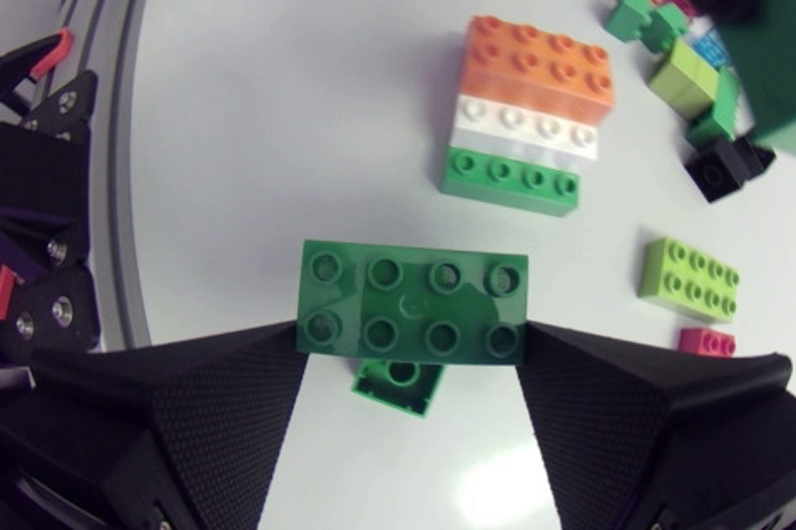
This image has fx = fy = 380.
Q1. Length of the dark green two-by-four brick at pixel (417,303) (longest side)? Measure in centimetres.
A1. 6.8

Q2. Order the smaller green brick at pixel (400,382) and the dark green two-by-four brick at pixel (417,303) by distance to the camera: which is closest?
A2. dark green two-by-four brick

Q3. Do you know how wide the dark green two-by-four brick at pixel (417,303) is? Measure in centimetres.
A3. 3.3

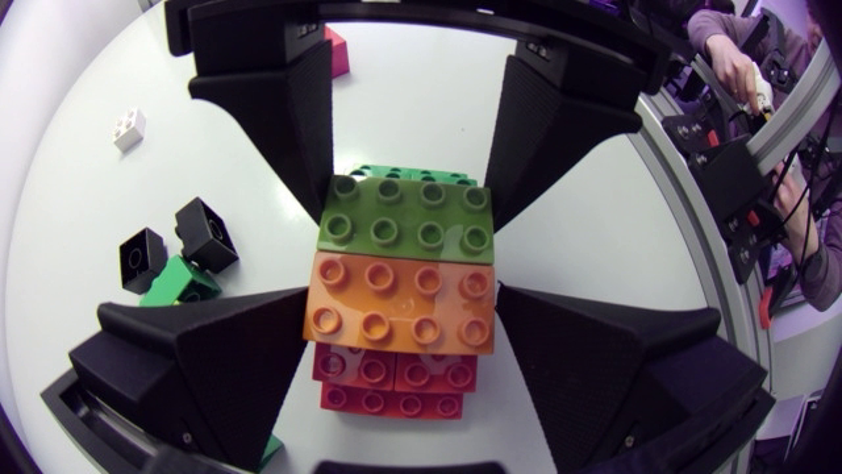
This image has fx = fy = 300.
Q4. Length of the olive-green brick at pixel (405,227) (longest side)? Measure in centimetres.
A4. 6.2

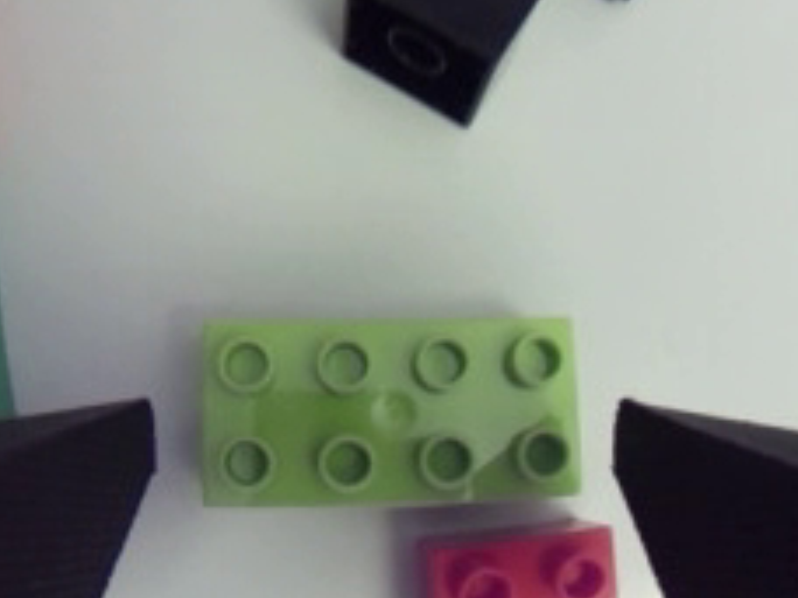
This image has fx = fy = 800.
Q5. Length of the loose lime-green two-by-four brick at pixel (386,382) (longest side)? Measure in centimetres.
A5. 6.2

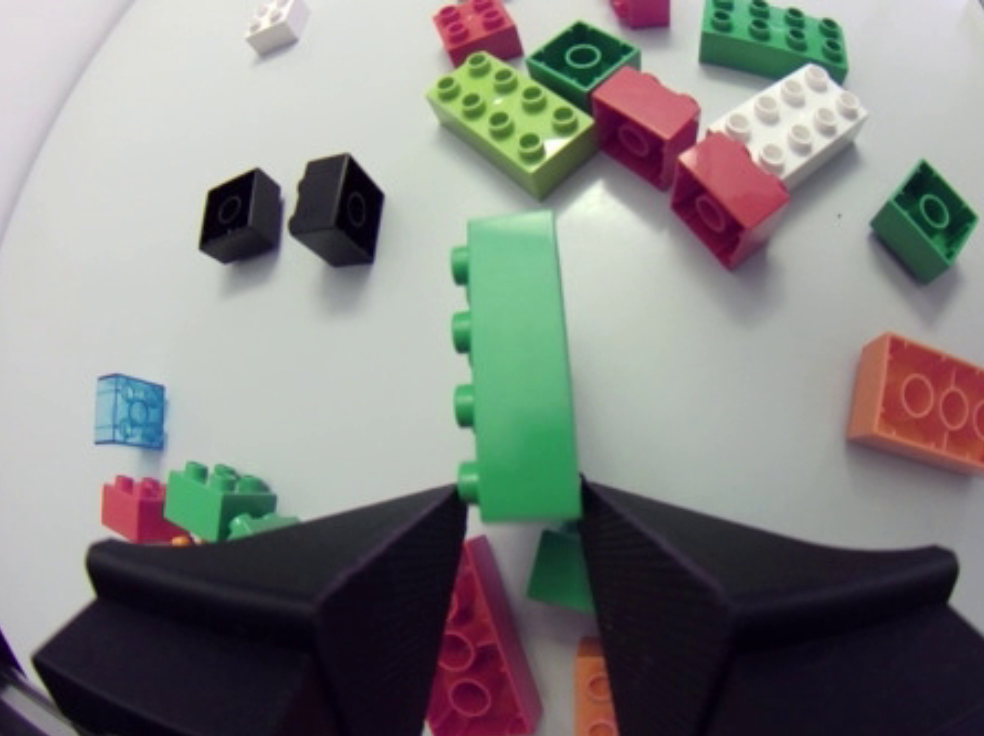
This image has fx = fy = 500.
Q6. Length of the long green brick at pixel (516,365) (longest side)? Measure in centimetres.
A6. 6.9

